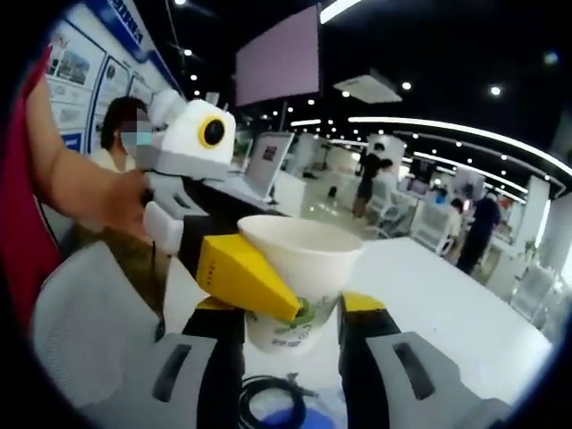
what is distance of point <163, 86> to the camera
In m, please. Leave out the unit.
2.42
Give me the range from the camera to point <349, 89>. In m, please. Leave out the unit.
2.84
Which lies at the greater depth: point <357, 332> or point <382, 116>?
point <382, 116>
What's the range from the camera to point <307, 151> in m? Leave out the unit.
5.18
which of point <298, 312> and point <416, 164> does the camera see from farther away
point <416, 164>
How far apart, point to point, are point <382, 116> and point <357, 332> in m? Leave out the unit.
5.11
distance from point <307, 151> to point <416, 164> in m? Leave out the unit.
3.04
